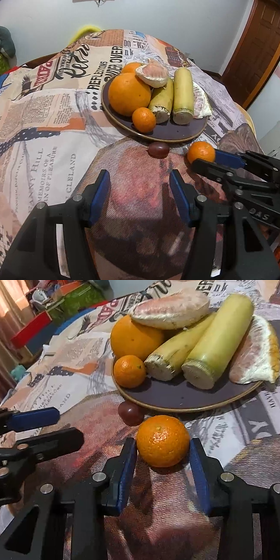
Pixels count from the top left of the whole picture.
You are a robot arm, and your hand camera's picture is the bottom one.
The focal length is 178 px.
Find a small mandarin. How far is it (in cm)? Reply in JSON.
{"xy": [129, 371], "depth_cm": 16.5}
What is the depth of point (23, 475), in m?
0.07
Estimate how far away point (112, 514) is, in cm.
6.5
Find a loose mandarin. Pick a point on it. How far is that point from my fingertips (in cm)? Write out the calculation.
Where the fingertips would meet: pixel (162, 449), depth ≈ 12.9 cm
Loose mandarin: pixel (163, 440), depth ≈ 11.2 cm
Forward = object depth - fingertip depth = 11.2 - 12.9 = -1.7 cm
Right of the fingertips ≈ 0.1 cm
Down from the fingertips ≈ -1.1 cm
Total distance = √(forward² + right² + down²) = √((-1.7)² + 0.1² + (-1.1)²) = 2.0 cm
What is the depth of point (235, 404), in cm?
14.1
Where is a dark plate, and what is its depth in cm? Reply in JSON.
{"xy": [184, 398], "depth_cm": 16.2}
